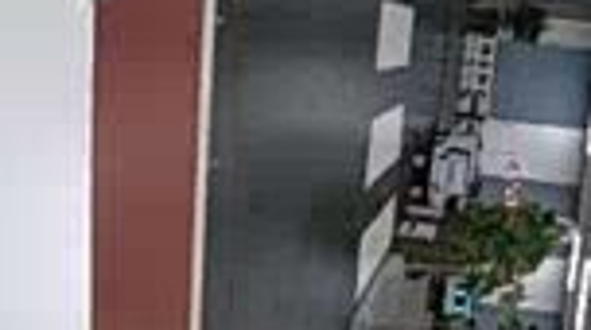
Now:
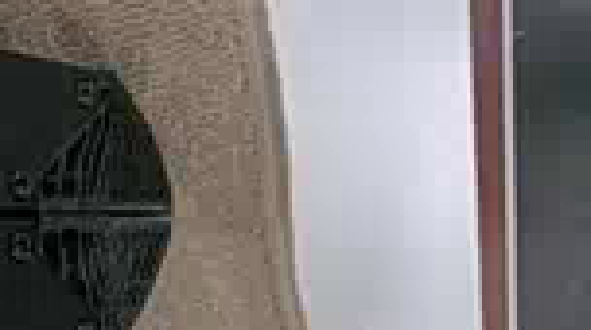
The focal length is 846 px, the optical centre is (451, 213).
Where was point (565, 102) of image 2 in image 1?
[260, 229]
